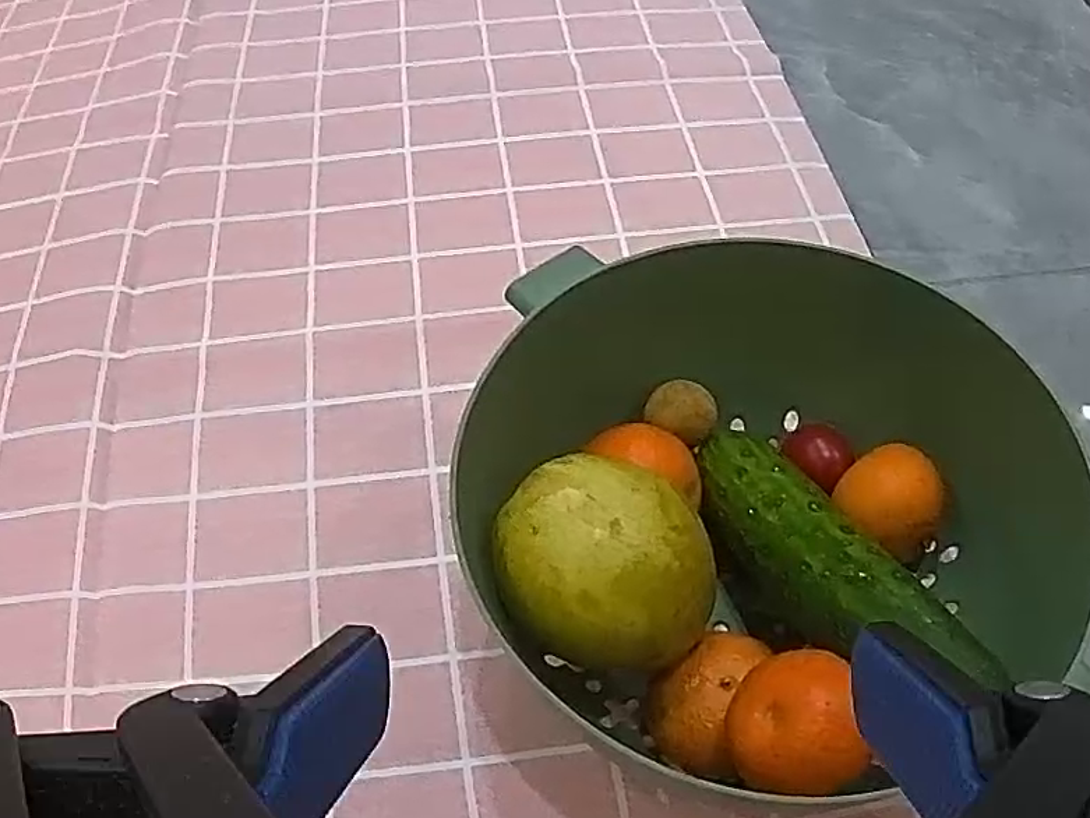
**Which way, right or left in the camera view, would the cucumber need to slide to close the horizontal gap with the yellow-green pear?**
left

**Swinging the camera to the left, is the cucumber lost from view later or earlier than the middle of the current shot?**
earlier

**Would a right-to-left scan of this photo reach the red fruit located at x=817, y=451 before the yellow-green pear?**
yes

